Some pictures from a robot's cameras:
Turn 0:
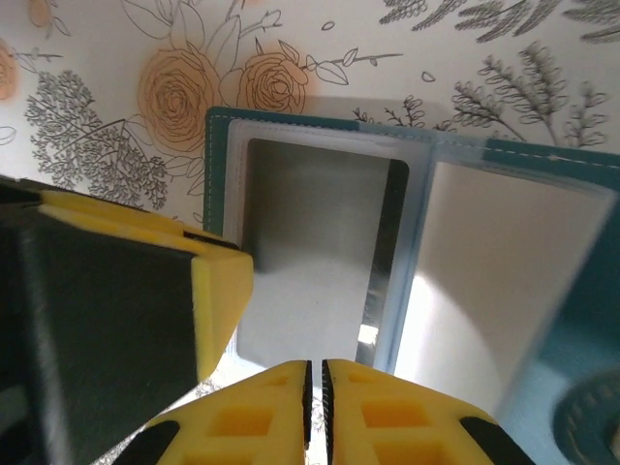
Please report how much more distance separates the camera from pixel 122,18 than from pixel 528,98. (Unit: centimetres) 4.0 centimeters.
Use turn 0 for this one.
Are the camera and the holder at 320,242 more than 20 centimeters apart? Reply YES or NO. NO.
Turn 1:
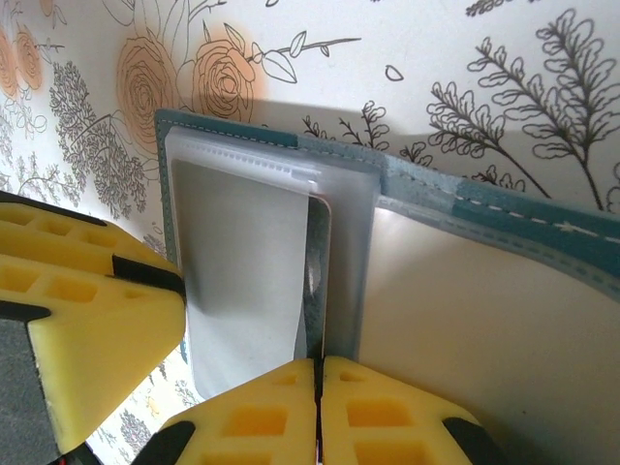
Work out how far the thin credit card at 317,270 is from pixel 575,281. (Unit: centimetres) 5.3 centimeters.
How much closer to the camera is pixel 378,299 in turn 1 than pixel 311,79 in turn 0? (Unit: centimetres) 3.7 centimeters.
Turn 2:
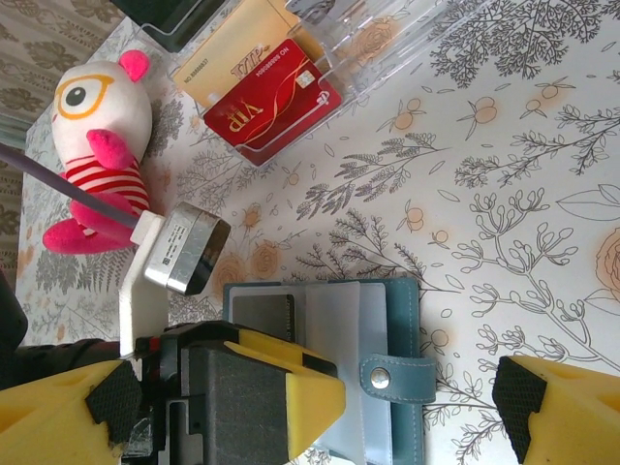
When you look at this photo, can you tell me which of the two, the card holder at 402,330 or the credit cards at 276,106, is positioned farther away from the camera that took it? The credit cards.
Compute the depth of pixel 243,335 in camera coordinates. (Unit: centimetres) 21.9 centimeters.
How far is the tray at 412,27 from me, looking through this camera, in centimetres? 23.8 centimeters.
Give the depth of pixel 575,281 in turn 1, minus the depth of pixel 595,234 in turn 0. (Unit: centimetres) -2.7 centimeters.
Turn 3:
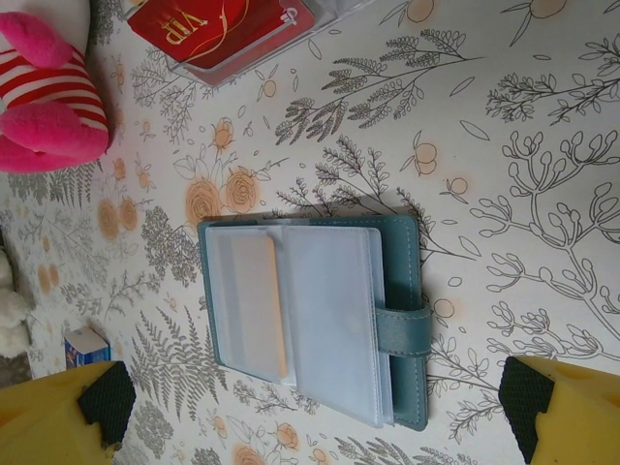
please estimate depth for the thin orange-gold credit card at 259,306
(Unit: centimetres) 22.8 centimeters.
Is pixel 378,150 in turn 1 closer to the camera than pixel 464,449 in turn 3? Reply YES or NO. YES.
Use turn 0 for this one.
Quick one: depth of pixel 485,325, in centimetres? 10.8 centimeters.
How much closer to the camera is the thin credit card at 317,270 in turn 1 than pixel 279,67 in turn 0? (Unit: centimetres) 3.6 centimeters.
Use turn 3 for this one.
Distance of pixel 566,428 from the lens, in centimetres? 7.2 centimeters.
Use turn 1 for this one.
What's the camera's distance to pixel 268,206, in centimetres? 9.5 centimeters.
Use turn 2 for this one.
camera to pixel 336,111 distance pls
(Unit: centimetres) 26.5 centimeters.
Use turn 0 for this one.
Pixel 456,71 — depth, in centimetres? 11.1 centimeters.
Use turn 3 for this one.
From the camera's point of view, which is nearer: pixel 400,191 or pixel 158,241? Pixel 400,191.
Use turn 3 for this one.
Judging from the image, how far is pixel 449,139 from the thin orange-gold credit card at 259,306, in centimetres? 14.1 centimeters.
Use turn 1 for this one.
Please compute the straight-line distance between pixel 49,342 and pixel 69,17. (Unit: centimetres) 13.7 centimeters.
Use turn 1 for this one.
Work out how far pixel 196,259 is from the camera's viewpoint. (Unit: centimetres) 11.6 centimeters.
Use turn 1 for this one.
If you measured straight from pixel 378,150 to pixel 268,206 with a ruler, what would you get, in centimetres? 3.1 centimeters.
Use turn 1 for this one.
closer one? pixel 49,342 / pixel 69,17 Pixel 49,342.
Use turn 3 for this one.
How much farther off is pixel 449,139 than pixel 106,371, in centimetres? 7.5 centimeters.
